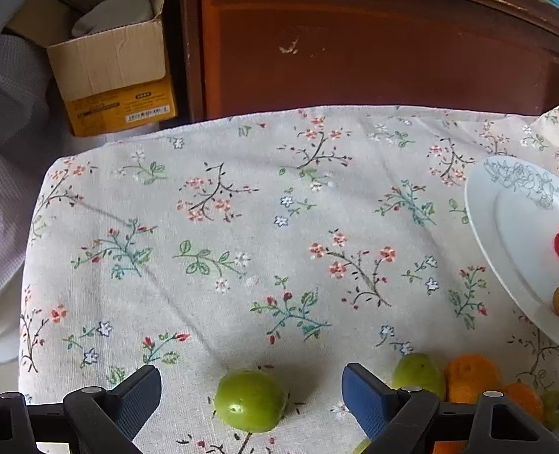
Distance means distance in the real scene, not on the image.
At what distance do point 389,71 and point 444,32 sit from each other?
6.5 cm

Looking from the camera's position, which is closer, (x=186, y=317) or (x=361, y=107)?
(x=186, y=317)

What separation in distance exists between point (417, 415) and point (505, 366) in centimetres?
14.9

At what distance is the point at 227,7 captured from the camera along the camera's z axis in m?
0.227

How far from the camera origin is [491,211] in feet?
0.851

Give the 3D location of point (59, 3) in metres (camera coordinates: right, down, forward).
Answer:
(-0.335, -0.375, 0.445)

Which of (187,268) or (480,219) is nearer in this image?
(187,268)

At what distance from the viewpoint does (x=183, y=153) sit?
27.4 cm

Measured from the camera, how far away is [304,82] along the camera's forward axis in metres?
0.291

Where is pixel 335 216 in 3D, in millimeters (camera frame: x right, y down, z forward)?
(37, -7, 250)

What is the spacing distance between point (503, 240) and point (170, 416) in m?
0.250

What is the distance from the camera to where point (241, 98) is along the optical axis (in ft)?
0.945

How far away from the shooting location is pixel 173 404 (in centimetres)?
16.1

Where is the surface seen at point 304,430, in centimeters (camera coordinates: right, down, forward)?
(1.3, 9.5, 15.9)

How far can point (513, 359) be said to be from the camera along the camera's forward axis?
0.623 feet

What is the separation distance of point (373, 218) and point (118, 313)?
6.77 inches

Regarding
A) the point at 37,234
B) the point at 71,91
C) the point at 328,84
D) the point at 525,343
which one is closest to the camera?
the point at 525,343

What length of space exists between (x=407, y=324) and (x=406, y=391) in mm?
105

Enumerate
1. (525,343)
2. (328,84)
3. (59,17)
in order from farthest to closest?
(59,17)
(328,84)
(525,343)

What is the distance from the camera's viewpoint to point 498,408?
0.256ft

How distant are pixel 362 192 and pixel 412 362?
5.29 inches

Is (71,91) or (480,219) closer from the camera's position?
(480,219)

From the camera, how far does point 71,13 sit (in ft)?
1.514
